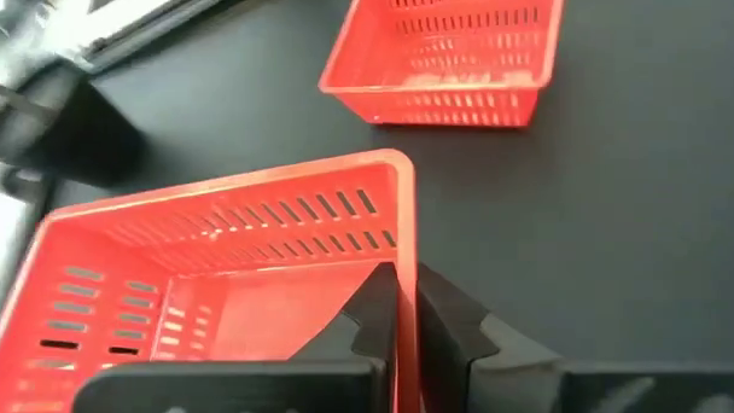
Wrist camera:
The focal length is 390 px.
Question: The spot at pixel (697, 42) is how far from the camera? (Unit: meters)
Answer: 0.253 meters

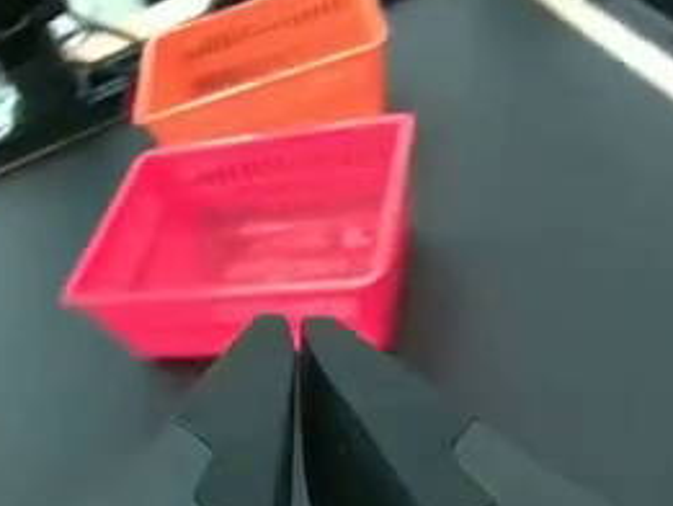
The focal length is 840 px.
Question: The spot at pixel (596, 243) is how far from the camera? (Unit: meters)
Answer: 0.401 meters

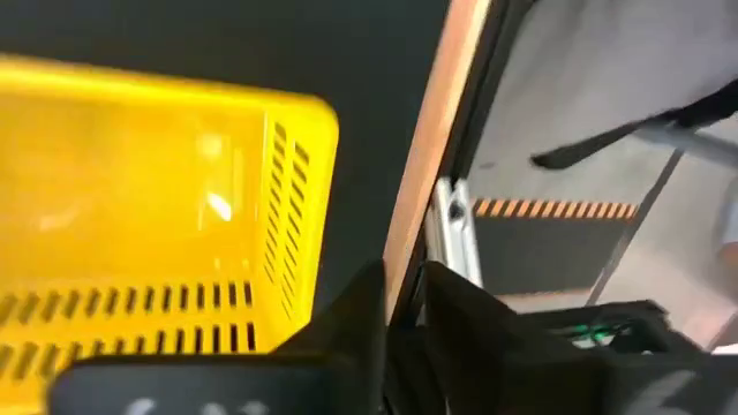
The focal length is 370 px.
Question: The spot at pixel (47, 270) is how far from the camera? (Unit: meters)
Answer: 0.167 meters

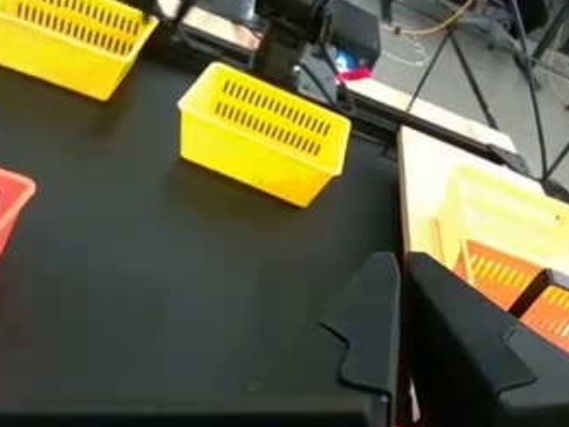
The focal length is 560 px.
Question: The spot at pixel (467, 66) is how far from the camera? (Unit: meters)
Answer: 3.715 meters

